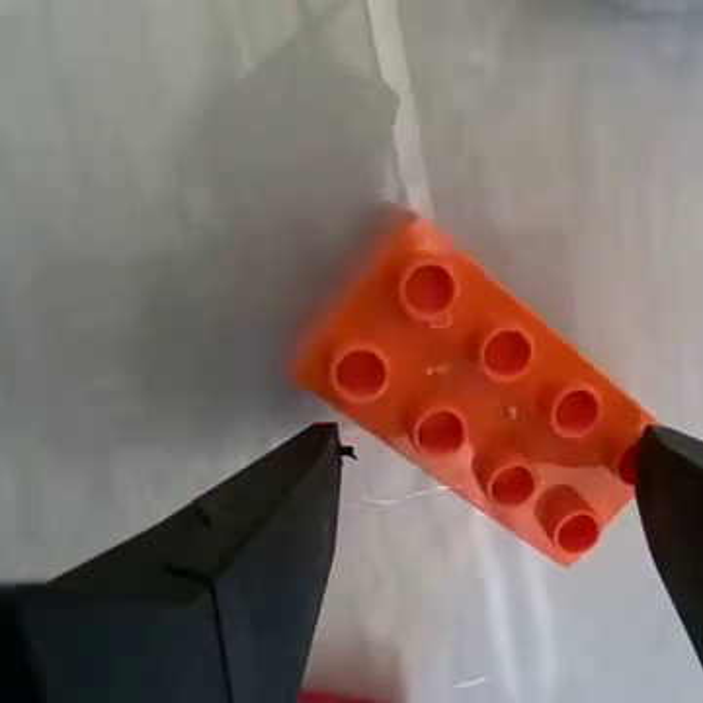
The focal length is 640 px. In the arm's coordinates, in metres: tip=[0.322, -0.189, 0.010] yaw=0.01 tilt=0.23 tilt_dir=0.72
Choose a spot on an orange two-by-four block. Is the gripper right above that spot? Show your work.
Orange two-by-four block: at (475, 409)
Going straight down, the gripper lands at: (478, 456)
Offset right in the picture ~ -0.003 m
Offset up in the picture ~ 0.011 m
Picture right, in the arm's axes = (cos(yaw), sin(yaw)) = (cos(0.01), sin(0.01)) = (1.000, 0.010)
Picture up, in the arm's axes = (-sin(yaw), cos(yaw)) = (-0.010, 1.000)
Move = offset right * picture right + offset up * picture up = -0.003 * (1.000, 0.010) + 0.011 * (-0.010, 1.000) = (-0.003, 0.011) m
New position = tip + move = (0.322, -0.189) + (-0.003, 0.011) = (0.319, -0.178) m
Distance to move = sqrt((-0.003)**2 + 0.011**2) = 0.011 m
Lined up (within 0.02 m)? 0.011 < 0.02, so yes
